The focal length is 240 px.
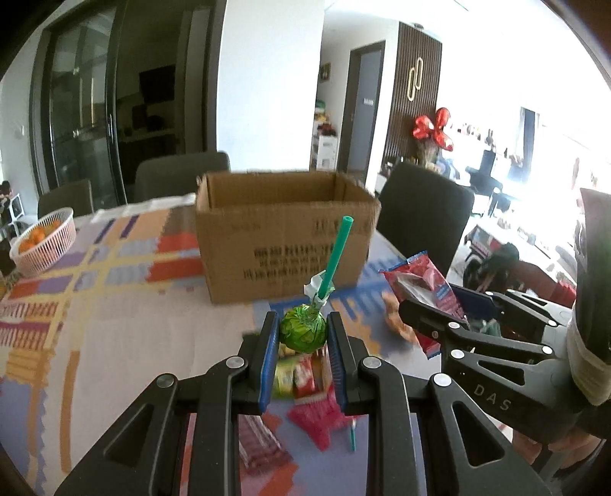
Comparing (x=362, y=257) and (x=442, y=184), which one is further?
(x=442, y=184)

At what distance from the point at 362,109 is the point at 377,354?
3.64 metres

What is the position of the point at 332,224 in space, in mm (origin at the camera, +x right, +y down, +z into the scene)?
(36, -43, 283)

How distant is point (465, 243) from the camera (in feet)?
5.80

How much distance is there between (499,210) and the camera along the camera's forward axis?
113.32 inches

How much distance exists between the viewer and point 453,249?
0.64m

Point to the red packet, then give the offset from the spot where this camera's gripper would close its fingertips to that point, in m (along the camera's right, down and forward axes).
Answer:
(420,282), offset (0.090, -0.017, 0.032)

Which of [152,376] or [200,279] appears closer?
[152,376]

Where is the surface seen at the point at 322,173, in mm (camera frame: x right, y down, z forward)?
(35, -150, 388)

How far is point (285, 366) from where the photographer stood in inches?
9.36

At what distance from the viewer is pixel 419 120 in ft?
6.60

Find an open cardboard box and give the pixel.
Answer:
[282,244]

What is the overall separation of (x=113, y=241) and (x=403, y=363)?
0.63 meters

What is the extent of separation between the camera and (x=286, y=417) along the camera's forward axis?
0.20m

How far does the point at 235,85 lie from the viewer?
3.385 feet

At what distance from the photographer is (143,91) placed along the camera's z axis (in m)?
2.13

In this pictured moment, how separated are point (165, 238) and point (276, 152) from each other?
1.12 meters

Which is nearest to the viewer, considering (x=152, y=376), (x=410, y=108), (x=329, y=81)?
(x=152, y=376)

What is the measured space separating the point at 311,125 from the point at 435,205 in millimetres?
994

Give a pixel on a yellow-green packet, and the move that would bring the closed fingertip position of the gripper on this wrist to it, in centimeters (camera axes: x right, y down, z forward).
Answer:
[284, 375], offset (-1.9, 8.9, 9.8)

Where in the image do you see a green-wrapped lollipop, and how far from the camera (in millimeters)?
[303, 332], 112 millimeters
